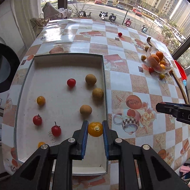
Q1. Please compare the yellow tomato near 95,129 and the white tray near 59,68 and say which is nearer to the camera.
A1. the yellow tomato

Q2. Does the point at 95,39 lie beyond 50 cm of the camera?
A2. nope

Q3. distance camera the point at 153,137
A3. 19.8 cm

